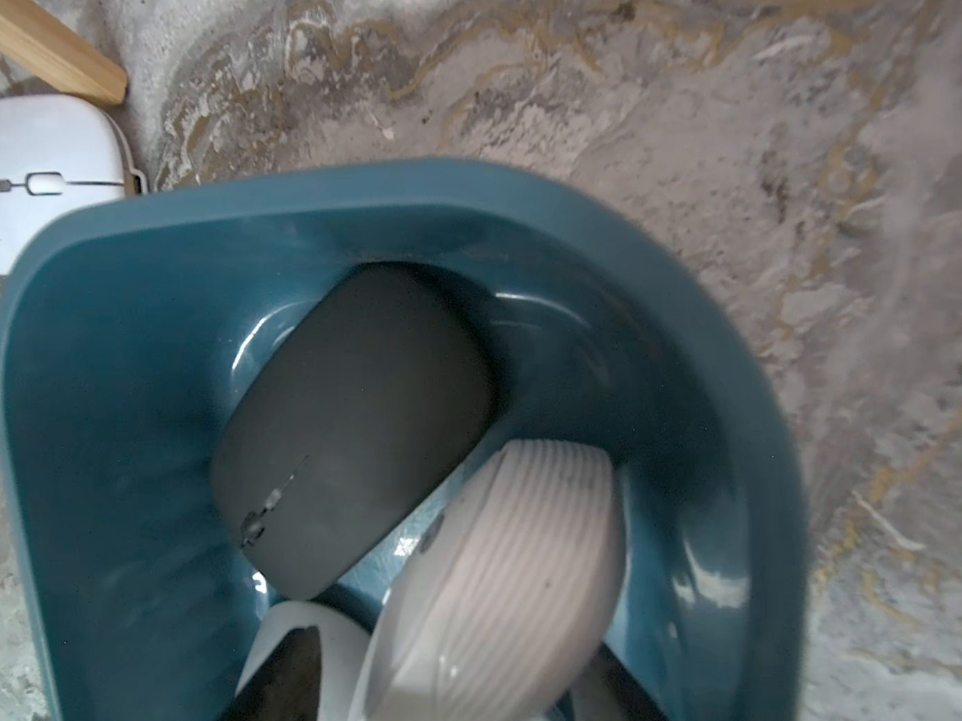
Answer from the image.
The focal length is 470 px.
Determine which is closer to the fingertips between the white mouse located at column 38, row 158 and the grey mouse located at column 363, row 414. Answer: the grey mouse
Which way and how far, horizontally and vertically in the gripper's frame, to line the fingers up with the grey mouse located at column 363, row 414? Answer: 2.4 cm left, 2.4 cm up
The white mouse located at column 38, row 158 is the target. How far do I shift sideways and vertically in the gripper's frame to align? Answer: 14.0 cm left, 8.2 cm up
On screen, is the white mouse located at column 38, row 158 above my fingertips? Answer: yes
